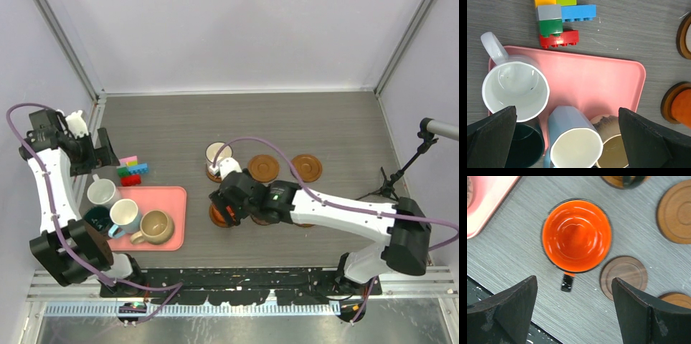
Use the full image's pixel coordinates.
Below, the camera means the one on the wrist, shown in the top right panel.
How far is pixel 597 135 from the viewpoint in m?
0.261

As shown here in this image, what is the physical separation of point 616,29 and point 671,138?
0.965 ft

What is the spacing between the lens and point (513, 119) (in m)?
0.140

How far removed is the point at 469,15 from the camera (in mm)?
264

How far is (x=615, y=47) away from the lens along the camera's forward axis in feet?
1.151

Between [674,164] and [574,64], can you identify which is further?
[574,64]

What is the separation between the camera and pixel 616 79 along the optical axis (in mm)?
371

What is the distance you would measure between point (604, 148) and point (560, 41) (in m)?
0.226

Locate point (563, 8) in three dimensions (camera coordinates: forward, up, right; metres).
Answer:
(0.272, 0.118, -0.024)

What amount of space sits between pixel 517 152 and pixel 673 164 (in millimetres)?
286

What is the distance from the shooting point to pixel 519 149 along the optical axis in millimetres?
306

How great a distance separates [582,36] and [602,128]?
17.3 cm

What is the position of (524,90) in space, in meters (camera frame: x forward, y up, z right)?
(0.315, -0.013, -0.100)

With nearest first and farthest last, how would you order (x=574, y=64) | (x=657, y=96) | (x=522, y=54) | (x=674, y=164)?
(x=674, y=164)
(x=522, y=54)
(x=574, y=64)
(x=657, y=96)

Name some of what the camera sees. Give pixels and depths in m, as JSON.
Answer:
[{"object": "white mug", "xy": [515, 89], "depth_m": 0.312}]

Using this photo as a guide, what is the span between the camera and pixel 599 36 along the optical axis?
13.19 inches

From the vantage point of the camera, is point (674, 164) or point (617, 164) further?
point (617, 164)

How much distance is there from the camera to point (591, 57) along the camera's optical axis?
34.1cm
